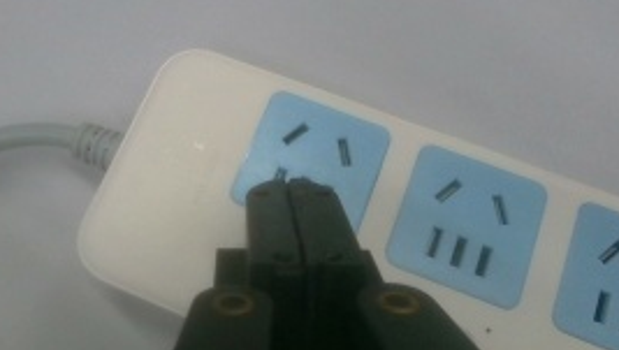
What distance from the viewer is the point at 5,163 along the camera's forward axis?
0.156 metres

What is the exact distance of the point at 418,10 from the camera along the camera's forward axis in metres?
0.189

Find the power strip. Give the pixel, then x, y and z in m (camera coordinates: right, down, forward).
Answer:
[450,214], at (0.035, 0.010, 0.134)

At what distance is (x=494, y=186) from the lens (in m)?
0.138

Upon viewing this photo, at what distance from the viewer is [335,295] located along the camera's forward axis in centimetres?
8.0

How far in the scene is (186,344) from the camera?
61 mm

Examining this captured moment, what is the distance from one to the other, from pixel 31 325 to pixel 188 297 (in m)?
0.060

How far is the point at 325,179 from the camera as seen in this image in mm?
135

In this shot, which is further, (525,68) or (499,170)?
(525,68)

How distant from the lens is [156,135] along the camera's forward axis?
0.441 ft

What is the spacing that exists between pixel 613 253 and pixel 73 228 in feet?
0.496

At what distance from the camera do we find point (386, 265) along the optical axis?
0.129 meters

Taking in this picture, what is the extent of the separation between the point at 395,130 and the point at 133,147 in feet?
0.233

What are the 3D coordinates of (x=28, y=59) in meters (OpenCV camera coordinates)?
(-0.100, -0.042, 0.169)

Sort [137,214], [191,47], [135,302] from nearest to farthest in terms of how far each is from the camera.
1. [137,214]
2. [135,302]
3. [191,47]

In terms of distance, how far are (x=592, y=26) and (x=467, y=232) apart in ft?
0.351

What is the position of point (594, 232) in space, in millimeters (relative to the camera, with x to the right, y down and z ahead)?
(71, 15, 137)

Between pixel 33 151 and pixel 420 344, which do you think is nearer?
pixel 420 344
